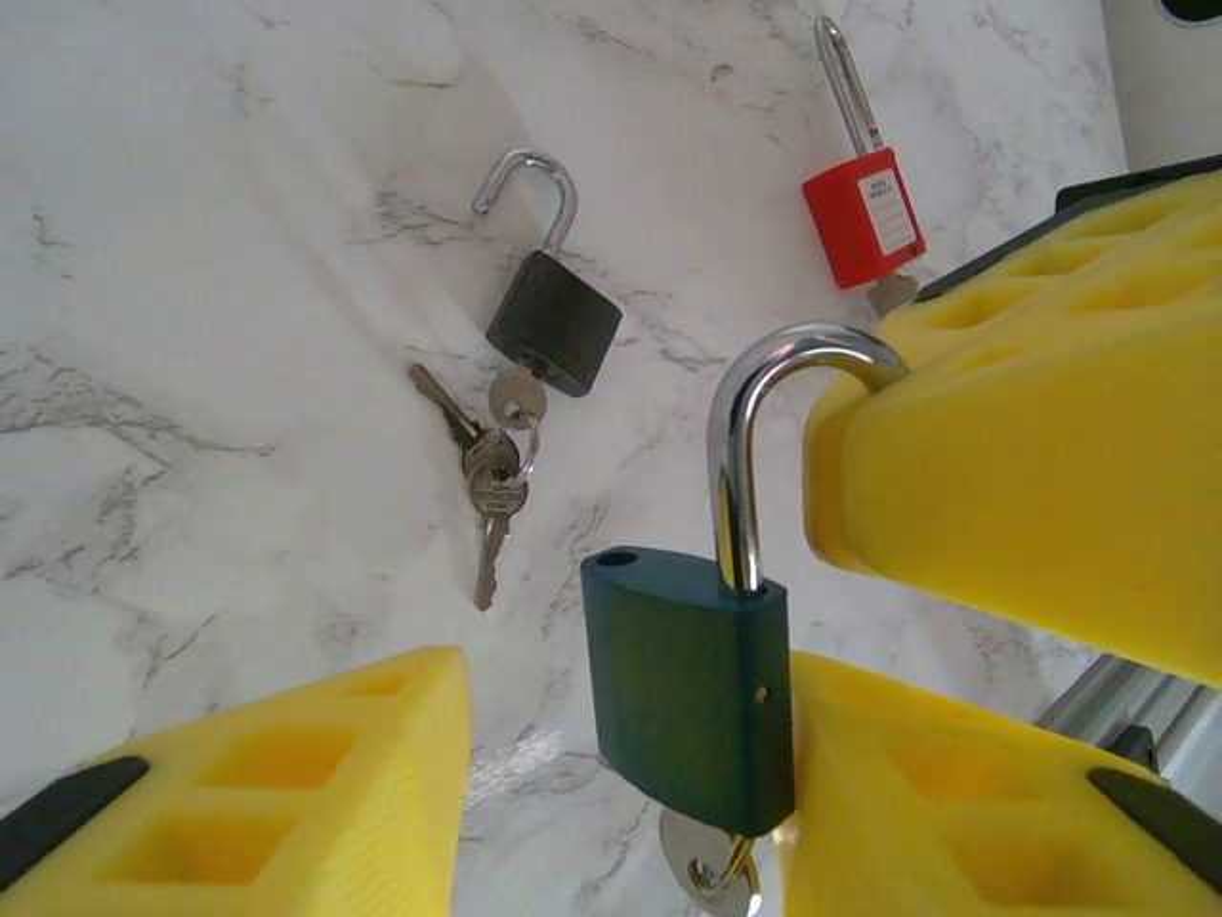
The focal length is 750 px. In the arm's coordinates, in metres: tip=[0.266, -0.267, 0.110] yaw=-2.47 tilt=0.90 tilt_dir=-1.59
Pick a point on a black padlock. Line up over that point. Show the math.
Black padlock: pixel (552, 321)
Spot straight below the gripper: (616, 688)
Offset right in the picture: about 0.046 m (measured in the arm's xy plane; from this camera angle, the point appears left of the landing spot)
Offset up in the picture: about 0.079 m
Picture right, in the arm's axes = (cos(yaw), sin(yaw)) = (cos(-2.47), sin(-2.47)) = (-0.783, -0.622)
Picture up, in the arm's axes = (-sin(yaw), cos(yaw)) = (0.622, -0.783)
Move = offset right * picture right + offset up * picture up = 0.046 * (-0.783, -0.622) + 0.079 * (0.622, -0.783) = (0.013, -0.090) m
Goal = tip + move = (0.266, -0.267) + (0.013, -0.090) = (0.279, -0.357) m
Distance to move = sqrt(0.013^2 + (-0.090)^2) = 0.091 m
Lined up already (within 0.02 m)? 0.091 >= 0.02, so no
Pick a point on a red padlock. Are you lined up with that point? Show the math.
Red padlock: pixel (863, 214)
Spot straight below the gripper: (616, 688)
Offset right in the picture: about 0.178 m
Offset up in the picture: about 0.145 m
Picture right, in the arm's axes = (cos(yaw), sin(yaw)) = (cos(-2.47), sin(-2.47)) = (-0.783, -0.622)
Picture up, in the arm's axes = (-sin(yaw), cos(yaw)) = (0.622, -0.783)
Move = offset right * picture right + offset up * picture up = 0.178 * (-0.783, -0.622) + 0.145 * (0.622, -0.783) = (-0.049, -0.224) m
Goal = tip + move = (0.266, -0.267) + (-0.049, -0.224) = (0.217, -0.491) m
Distance to move = sqrt((-0.049)^2 + (-0.224)^2) = 0.229 m
Lined up (within 0.02 m)? 0.229 >= 0.02, so no
